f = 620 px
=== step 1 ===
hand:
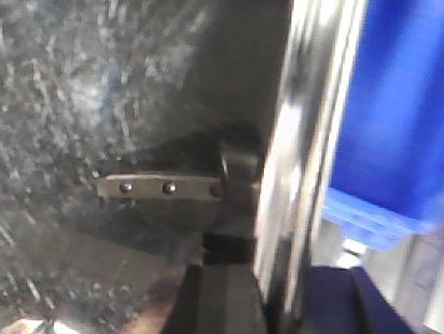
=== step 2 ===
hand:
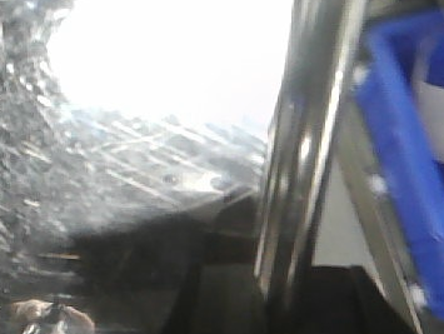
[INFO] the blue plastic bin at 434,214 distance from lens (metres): 0.634
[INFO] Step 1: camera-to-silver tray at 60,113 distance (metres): 0.160
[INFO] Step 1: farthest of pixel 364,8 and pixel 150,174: pixel 150,174
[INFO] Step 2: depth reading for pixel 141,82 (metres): 0.165
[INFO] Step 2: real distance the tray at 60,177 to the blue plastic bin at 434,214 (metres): 0.536
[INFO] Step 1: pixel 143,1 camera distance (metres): 0.148
